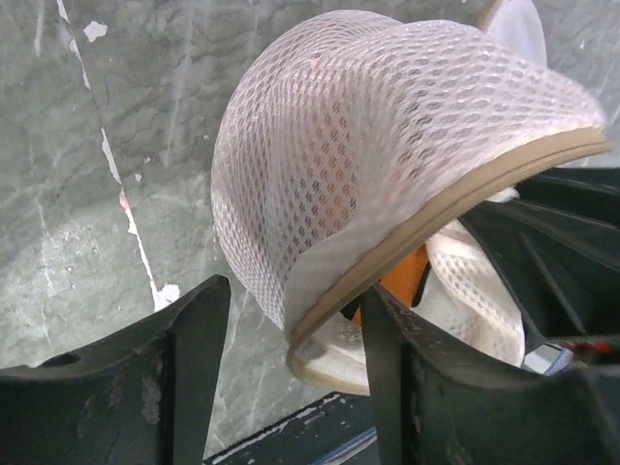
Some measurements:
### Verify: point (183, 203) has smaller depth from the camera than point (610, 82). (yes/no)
Yes.

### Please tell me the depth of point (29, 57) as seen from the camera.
0.16 meters.

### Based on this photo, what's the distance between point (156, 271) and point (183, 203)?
0.04 meters.

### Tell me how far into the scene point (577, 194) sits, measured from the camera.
0.16 meters.

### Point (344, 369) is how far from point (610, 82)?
0.36 meters.

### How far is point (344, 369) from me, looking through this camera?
0.15 meters.

